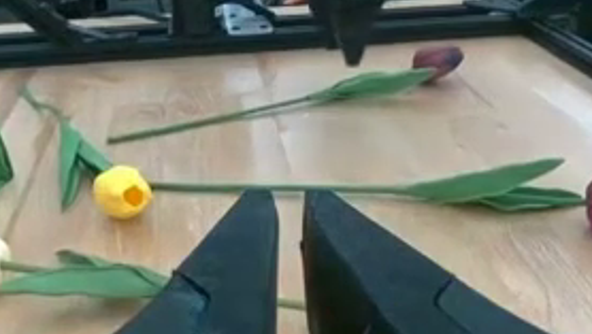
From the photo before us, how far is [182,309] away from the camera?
0.07 meters

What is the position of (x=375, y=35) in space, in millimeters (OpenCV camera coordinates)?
(87, -147, 766)

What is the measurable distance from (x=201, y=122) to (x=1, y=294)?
0.25 m

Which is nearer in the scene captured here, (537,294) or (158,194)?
(537,294)

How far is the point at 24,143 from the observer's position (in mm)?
544

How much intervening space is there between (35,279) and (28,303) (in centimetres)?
2.4

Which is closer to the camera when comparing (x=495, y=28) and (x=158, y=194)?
(x=158, y=194)

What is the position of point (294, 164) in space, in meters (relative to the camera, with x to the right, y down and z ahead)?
(-0.002, -0.002, 0.514)

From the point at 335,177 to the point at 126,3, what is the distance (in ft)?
8.31

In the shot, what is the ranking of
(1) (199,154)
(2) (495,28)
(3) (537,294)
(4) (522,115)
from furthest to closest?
1. (2) (495,28)
2. (4) (522,115)
3. (1) (199,154)
4. (3) (537,294)

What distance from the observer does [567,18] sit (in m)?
0.79

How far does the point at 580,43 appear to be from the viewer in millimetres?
705

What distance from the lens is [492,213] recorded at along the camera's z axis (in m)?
0.46

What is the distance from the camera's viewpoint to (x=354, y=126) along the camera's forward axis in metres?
0.57

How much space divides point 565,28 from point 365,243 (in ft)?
2.55

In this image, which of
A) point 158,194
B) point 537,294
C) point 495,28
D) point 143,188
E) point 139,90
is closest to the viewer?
point 537,294

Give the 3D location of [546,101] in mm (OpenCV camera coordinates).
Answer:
(215, -59, 618)

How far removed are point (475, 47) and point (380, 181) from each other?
32.4cm

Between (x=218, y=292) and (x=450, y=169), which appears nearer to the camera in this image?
(x=218, y=292)

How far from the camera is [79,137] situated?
1.691 feet

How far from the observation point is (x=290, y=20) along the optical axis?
0.79 metres

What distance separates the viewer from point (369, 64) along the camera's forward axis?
2.316 ft

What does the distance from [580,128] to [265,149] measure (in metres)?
0.25
